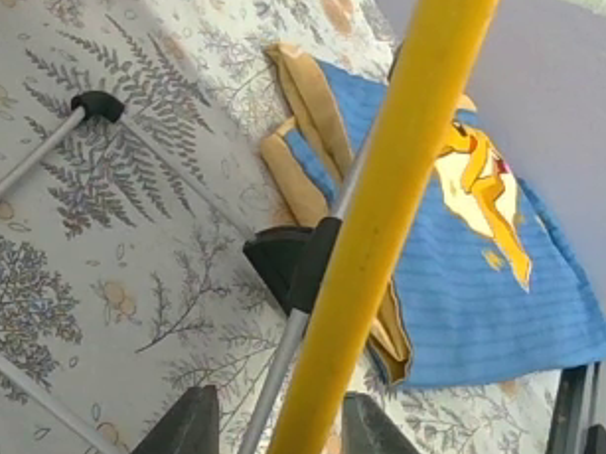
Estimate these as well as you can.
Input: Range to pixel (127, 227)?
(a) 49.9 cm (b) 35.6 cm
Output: (b) 35.6 cm
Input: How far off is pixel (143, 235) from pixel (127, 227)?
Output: 0.9 cm
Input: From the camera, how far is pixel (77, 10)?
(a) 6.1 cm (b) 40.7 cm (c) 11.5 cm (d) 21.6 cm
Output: (b) 40.7 cm
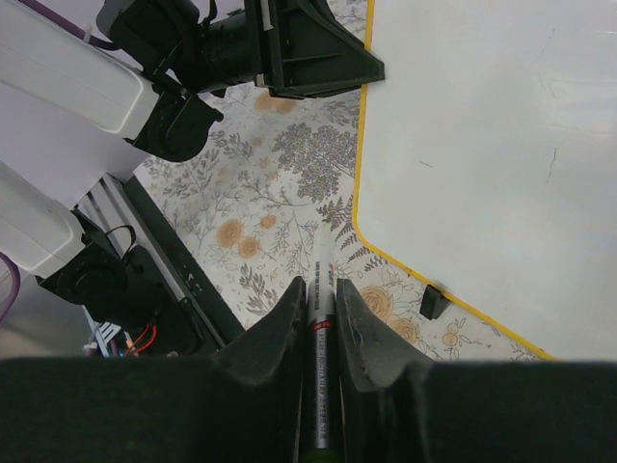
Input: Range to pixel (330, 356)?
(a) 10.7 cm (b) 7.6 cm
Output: (a) 10.7 cm
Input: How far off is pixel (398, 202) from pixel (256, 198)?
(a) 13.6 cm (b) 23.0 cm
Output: (b) 23.0 cm
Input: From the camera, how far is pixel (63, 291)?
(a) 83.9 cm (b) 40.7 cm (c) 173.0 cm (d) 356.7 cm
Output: (b) 40.7 cm
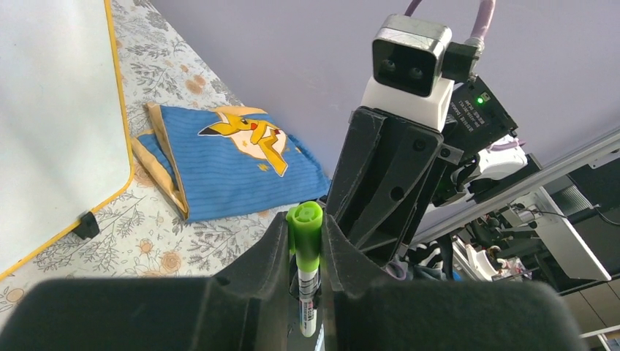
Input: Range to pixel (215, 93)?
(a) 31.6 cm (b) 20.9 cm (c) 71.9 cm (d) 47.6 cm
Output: (c) 71.9 cm
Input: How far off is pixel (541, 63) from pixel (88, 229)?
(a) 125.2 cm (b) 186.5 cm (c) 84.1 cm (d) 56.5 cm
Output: (c) 84.1 cm
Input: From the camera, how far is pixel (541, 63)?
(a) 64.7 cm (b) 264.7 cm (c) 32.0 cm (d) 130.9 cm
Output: (a) 64.7 cm
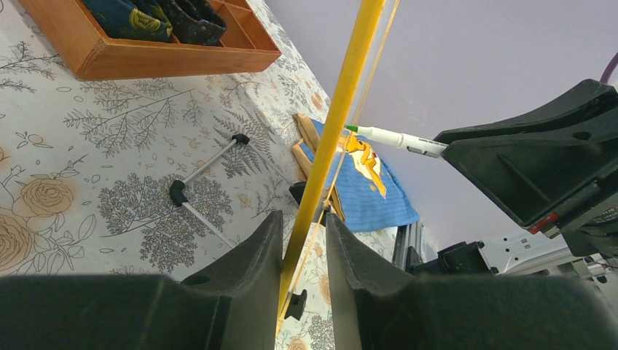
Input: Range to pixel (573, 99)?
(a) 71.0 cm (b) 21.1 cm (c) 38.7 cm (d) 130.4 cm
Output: (b) 21.1 cm
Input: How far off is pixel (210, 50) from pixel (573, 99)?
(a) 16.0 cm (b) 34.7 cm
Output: (b) 34.7 cm
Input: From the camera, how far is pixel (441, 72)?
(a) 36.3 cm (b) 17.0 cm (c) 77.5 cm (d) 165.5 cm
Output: (c) 77.5 cm
